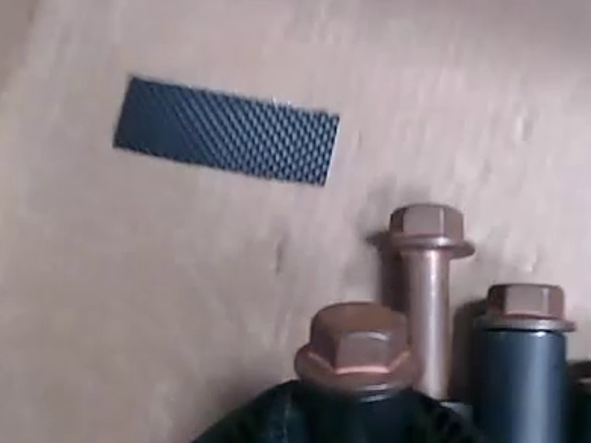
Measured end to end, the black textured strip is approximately 0.049 m.
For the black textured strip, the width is 0.017 m.
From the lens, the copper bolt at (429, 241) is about 0.141 m away.
